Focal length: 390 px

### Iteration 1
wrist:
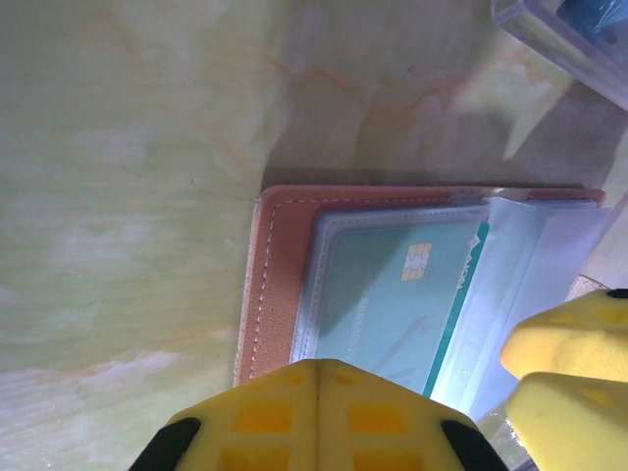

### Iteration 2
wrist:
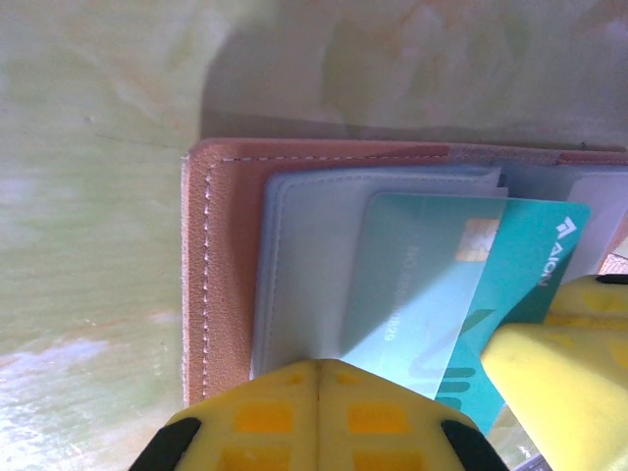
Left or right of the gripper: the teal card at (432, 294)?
right
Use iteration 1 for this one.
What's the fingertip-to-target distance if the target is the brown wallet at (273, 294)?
about 0.020m
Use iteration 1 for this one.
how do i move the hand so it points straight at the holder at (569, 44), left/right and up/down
right: 0.069m, up: 0.067m
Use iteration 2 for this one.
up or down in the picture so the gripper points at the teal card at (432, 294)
up
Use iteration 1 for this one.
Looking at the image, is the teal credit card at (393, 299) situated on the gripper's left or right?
right
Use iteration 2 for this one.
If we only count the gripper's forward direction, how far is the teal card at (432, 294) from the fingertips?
about 0.006m
